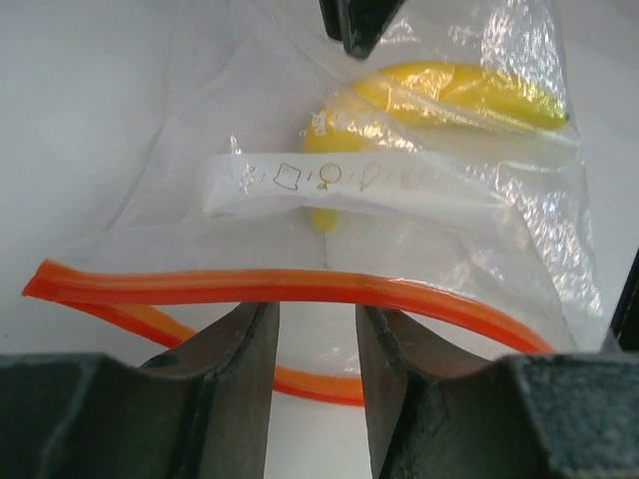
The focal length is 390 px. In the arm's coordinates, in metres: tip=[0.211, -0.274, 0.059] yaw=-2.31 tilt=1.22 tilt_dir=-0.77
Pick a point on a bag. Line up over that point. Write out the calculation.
Bag: pixel (409, 179)
Spot straight below the gripper: (310, 310)
Gap right in the picture ≈ 0.040 m
Gap up in the picture ≈ 0.049 m
Picture right, in the arm's axes = (cos(yaw), sin(yaw)) = (cos(-2.31), sin(-2.31)) = (-0.674, -0.739)
Picture up, in the arm's axes = (-sin(yaw), cos(yaw)) = (0.739, -0.674)
Move = gap right × picture right + gap up × picture up = 0.040 × (-0.674, -0.739) + 0.049 × (0.739, -0.674) = (0.009, -0.063) m
Goal = tip + move = (0.211, -0.274) + (0.009, -0.063) = (0.220, -0.337) m
Length of the move = √(0.009² + (-0.063)²) = 0.064 m
Lined up already (within 0.02 m)? 0.064 ≥ 0.02, so no
